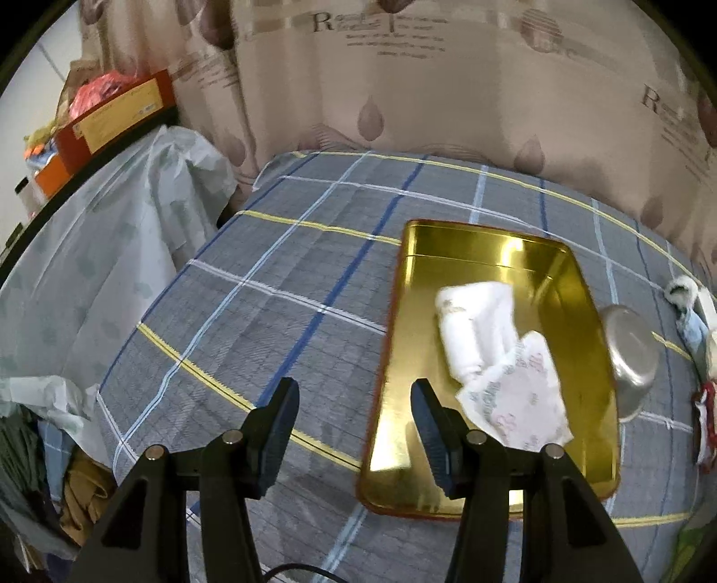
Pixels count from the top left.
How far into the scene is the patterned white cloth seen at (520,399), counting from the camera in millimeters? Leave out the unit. 145
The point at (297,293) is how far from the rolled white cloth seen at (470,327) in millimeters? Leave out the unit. 163
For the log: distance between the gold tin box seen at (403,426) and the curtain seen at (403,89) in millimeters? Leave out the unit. 474
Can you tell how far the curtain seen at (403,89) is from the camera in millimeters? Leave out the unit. 341
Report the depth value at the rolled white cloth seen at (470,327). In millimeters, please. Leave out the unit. 189
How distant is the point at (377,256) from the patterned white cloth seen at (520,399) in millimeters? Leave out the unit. 197
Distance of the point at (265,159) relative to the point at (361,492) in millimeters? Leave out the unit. 559
